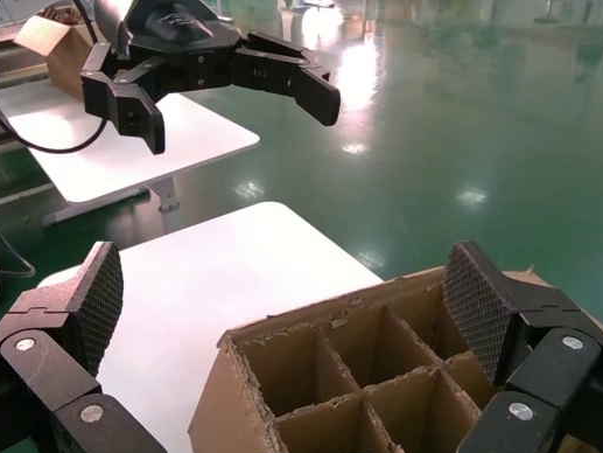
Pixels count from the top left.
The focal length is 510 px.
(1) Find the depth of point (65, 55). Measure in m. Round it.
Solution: Somewhere near 2.2 meters.
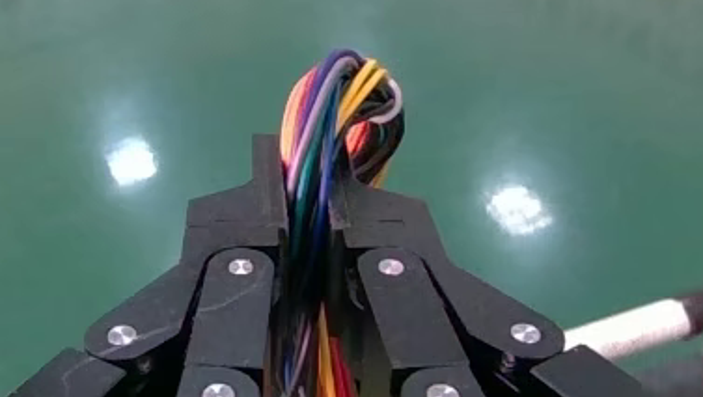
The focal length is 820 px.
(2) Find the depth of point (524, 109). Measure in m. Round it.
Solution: Somewhere near 2.4 meters.
